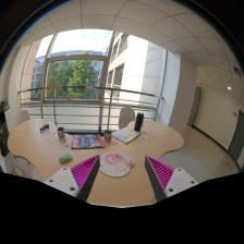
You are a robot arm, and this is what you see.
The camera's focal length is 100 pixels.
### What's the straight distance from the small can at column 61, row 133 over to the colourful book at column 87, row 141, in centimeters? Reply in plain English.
A straight line from the small can at column 61, row 133 to the colourful book at column 87, row 141 would be 25.2 cm long.

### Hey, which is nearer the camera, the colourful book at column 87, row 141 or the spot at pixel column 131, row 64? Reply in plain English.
Between the colourful book at column 87, row 141 and the spot at pixel column 131, row 64, the one more in the foreground is the colourful book at column 87, row 141.

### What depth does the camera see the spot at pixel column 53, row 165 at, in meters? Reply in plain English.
From the lens, the spot at pixel column 53, row 165 is about 0.448 m away.

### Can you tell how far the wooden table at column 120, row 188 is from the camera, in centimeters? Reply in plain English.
The range from the camera to the wooden table at column 120, row 188 is 42.7 cm.

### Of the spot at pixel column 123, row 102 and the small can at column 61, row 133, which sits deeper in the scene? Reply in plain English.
Of the spot at pixel column 123, row 102 and the small can at column 61, row 133, the more remote from the camera is the spot at pixel column 123, row 102.

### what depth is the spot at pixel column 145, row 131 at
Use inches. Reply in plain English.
The depth of the spot at pixel column 145, row 131 is 45.3 in.

